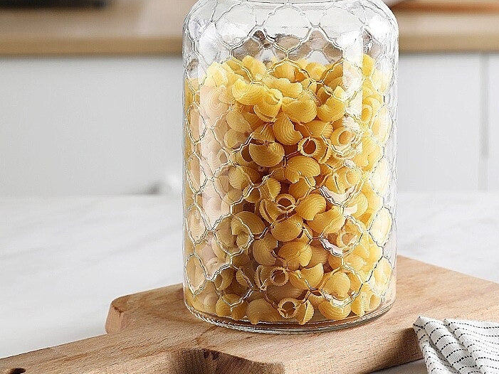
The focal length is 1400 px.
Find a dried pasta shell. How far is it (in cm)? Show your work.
Position in the image: (266, 153)
Opposite edges: (249, 152), (284, 155)
Span in the image = sqrt((284 - 249)^2 + (155 - 152)^2) = 35 px
Actual span ≈ 1.8 cm
Distance = focal length * actual span / span in the image = 1400 * 1.8 / 35 = 72.0 cm
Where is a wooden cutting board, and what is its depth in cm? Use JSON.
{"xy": [466, 0], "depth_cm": 172.4}
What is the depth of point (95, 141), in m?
1.486
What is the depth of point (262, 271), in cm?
74.3
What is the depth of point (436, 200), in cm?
106.8
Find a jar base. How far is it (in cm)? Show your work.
Position in the image: (289, 326)
Opposite edges: (193, 315), (390, 308)
Span in the image = sqrt((390 - 193)^2 + (315 - 308)^2) = 197 px
Actual span ≈ 10.6 cm
Distance = focal length * actual span / span in the image = 1400 * 10.6 / 197 = 75.3 cm
